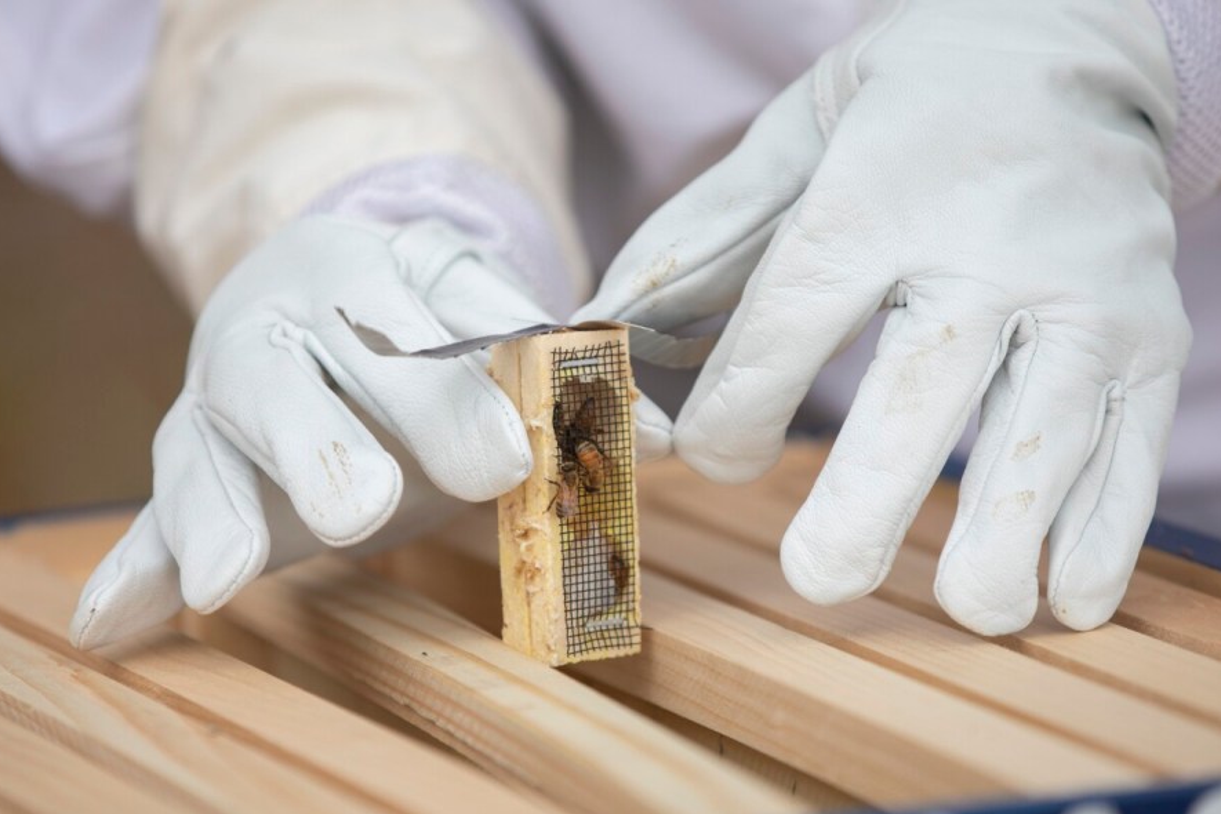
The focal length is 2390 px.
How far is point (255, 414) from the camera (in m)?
0.575
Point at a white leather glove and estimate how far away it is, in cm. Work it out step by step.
Position in the image: (295, 424)
Opposite edges: (72, 632), (495, 268)
Span in pixels = √((495 - 72)² + (632 - 268)²) = 558 px
True span ≈ 13.6 cm
Distance from the camera = focal length · true span / span in pixels = 2390 · 13.6 / 558 = 58.3 cm
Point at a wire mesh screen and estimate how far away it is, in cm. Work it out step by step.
Position in the image: (595, 497)
Opposite edges: (589, 348), (602, 647)
Span in pixels = √((602 - 589)² + (647 - 348)²) = 299 px
True span ≈ 7.1 cm
Distance from the camera = focal length · true span / span in pixels = 2390 · 7.1 / 299 = 56.8 cm
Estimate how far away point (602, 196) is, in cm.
84.4
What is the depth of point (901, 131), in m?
0.567
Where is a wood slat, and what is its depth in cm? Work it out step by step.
Position in the image: (827, 705)
Opposite edges: (432, 564), (1138, 778)
Span in pixels = √((1138 - 432)² + (778 - 564)²) = 738 px
True span ≈ 16.4 cm
Distance from the camera = focal length · true span / span in pixels = 2390 · 16.4 / 738 = 53.1 cm
